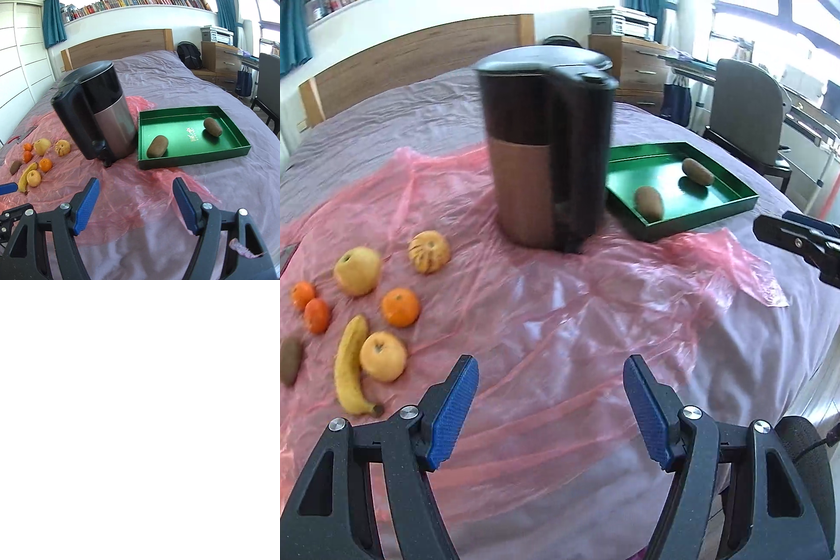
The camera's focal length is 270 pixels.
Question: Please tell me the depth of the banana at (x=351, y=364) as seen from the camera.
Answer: about 8.4 inches

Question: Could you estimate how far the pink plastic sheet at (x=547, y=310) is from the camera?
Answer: about 10.3 inches

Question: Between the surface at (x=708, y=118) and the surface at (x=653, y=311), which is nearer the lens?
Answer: the surface at (x=653, y=311)

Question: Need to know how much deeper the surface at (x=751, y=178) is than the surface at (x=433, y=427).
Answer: about 16.3 inches

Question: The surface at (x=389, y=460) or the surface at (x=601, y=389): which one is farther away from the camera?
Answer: the surface at (x=601, y=389)

